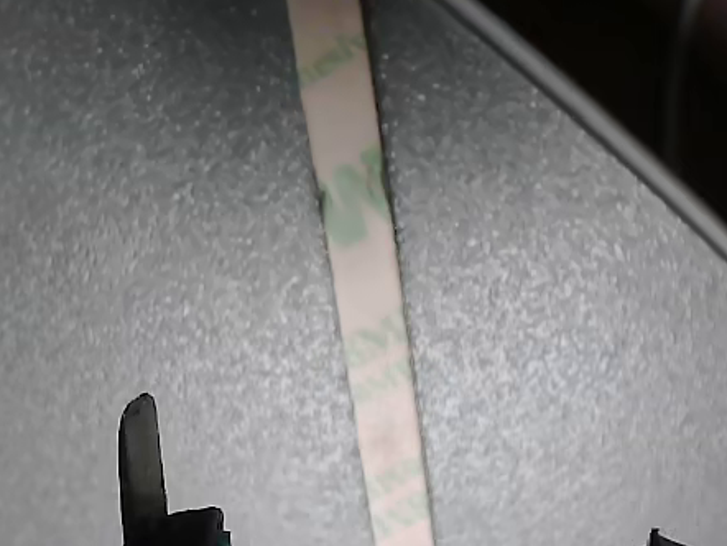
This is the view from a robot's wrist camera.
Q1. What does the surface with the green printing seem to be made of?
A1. Thin paper or film backing

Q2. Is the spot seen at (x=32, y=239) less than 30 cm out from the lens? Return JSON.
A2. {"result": true}

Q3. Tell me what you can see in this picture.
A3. A narrow pale pinkish strip with green printing runs across a speckled grey surface, with dark gripper parts at the bottom and a dark area beyond the surface's edge at the upper right.

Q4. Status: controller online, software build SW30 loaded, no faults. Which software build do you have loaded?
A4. The loaded software build is SW30.

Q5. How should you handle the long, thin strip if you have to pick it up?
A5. Grip it gently by an edge and lift slowly so it doesn't crease or tear.

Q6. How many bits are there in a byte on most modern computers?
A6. Eight bits

